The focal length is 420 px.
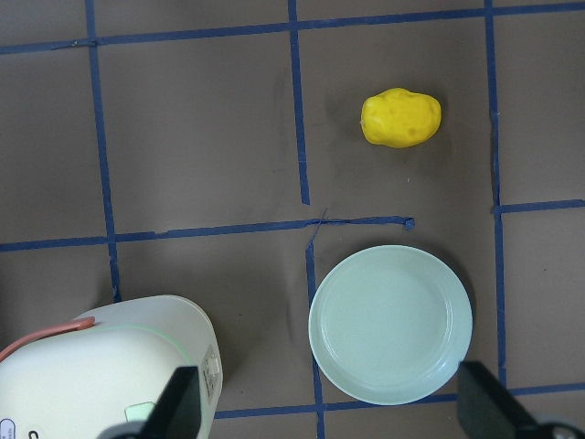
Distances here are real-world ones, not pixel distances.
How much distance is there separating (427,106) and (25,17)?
48.3 cm

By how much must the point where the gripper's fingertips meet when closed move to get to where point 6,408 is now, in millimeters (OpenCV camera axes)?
(-258, 103, 195)

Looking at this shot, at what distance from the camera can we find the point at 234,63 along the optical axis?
19.88 inches

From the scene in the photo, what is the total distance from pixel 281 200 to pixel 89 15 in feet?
1.041

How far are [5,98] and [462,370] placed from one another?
22.96 inches

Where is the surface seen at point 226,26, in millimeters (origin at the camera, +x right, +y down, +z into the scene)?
(-85, -225, 502)

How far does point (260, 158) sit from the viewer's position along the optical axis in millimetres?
515

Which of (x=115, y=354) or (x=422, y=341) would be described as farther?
(x=422, y=341)

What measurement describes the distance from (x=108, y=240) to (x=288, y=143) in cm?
25.3

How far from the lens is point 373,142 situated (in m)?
0.493

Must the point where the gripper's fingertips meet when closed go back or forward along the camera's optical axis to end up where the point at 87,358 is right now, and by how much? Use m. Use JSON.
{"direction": "forward", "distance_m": 0.200}

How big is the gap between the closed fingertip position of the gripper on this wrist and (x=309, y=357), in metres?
0.394

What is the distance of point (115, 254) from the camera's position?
52.5 cm

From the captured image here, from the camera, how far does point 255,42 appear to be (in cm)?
50.3

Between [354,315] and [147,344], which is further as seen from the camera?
[354,315]

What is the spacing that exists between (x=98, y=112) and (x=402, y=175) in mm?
377

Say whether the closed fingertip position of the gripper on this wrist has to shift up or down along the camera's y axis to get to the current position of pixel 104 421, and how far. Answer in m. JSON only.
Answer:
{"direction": "down", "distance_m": 0.114}

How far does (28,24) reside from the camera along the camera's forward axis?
500mm

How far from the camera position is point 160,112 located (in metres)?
0.510

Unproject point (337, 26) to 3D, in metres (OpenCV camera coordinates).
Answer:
(0.047, -0.227, 0.502)

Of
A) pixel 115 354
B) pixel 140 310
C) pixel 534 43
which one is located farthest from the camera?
pixel 534 43

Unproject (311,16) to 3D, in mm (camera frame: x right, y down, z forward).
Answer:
(16, -238, 501)

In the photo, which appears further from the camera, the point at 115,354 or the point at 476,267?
the point at 476,267

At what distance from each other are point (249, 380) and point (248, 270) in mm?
143

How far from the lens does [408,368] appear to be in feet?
1.732

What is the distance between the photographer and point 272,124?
1.678 feet

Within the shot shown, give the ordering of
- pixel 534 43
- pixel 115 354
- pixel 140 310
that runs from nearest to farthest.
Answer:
pixel 115 354 → pixel 140 310 → pixel 534 43
